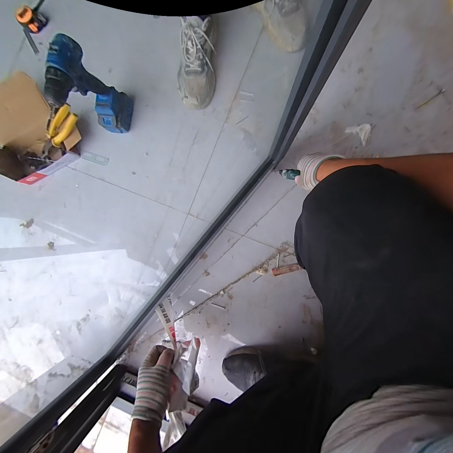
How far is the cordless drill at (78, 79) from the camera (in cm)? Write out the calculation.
Endpoints: (48, 48), (129, 130)
True span ~ 31.8 cm
Span in the image = sqrt((129 - 48)**2 + (130 - 48)**2) = 115 px
Focal length ~ 190 px
Distance from the camera = focal length * true span / span in the image = 190 * 31.8 / 115 = 52.5 cm
